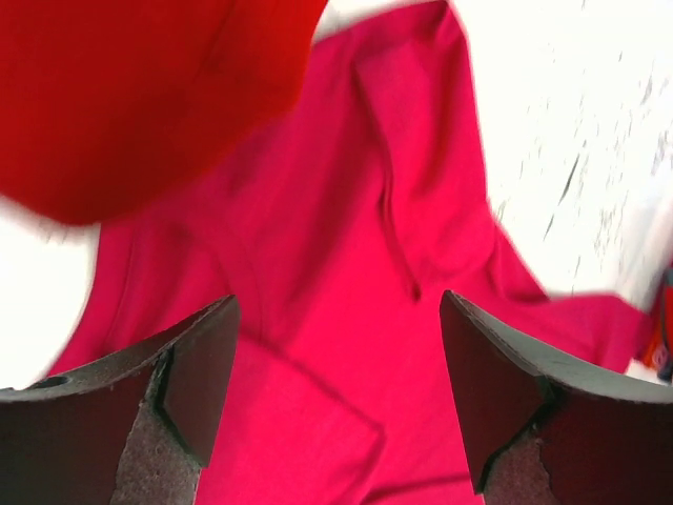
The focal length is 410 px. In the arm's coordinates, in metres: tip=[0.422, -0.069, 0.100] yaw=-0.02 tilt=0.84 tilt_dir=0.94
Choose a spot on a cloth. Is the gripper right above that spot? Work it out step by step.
Cloth: at (340, 221)
Spot straight below the gripper: (255, 261)
Offset right in the image: about 0.051 m
Offset up in the image: about 0.017 m
Image right, in the arm's axes = (cos(yaw), sin(yaw)) = (cos(-0.02), sin(-0.02)) = (1.000, -0.020)
Image up, in the arm's axes = (-sin(yaw), cos(yaw)) = (0.020, 1.000)
Move = offset right * image right + offset up * image up = 0.051 * (1.000, -0.020) + 0.017 * (0.020, 1.000) = (0.051, 0.016) m
New position = tip + move = (0.422, -0.069) + (0.051, 0.016) = (0.473, -0.053) m
Distance to move = sqrt(0.051^2 + 0.016^2) = 0.053 m
Lined up (within 0.02 m)? 0.053 >= 0.02, so no
